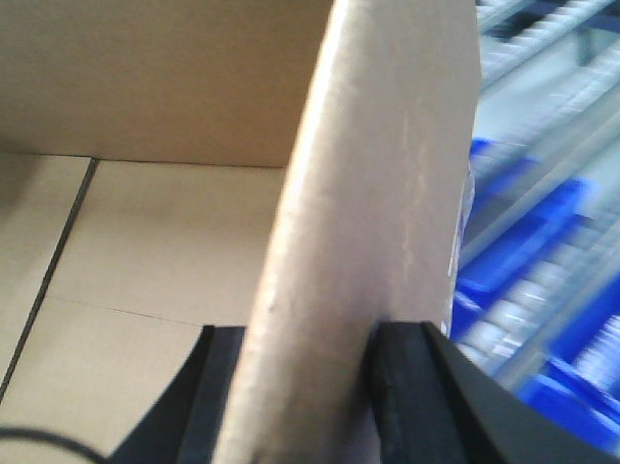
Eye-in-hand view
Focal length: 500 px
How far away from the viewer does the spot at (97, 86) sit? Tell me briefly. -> The range from the camera to the spot at (97, 86) is 12.3 inches.
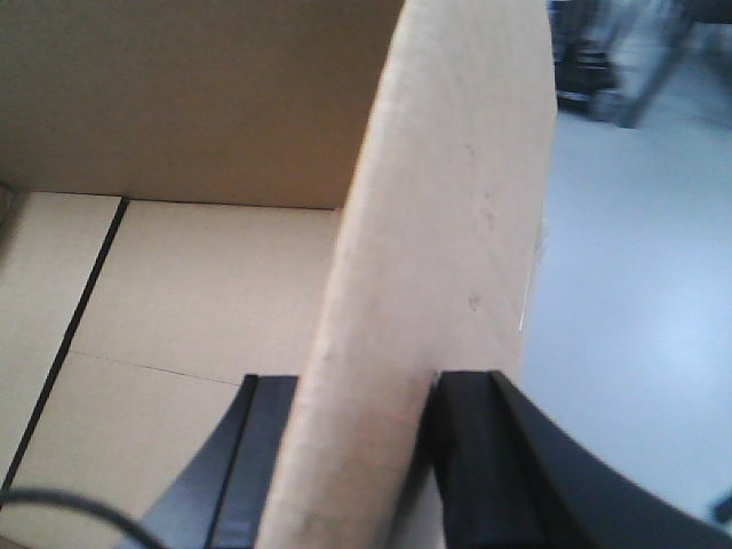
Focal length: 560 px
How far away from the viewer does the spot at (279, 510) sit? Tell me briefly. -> The range from the camera to the spot at (279, 510) is 3.0 inches.
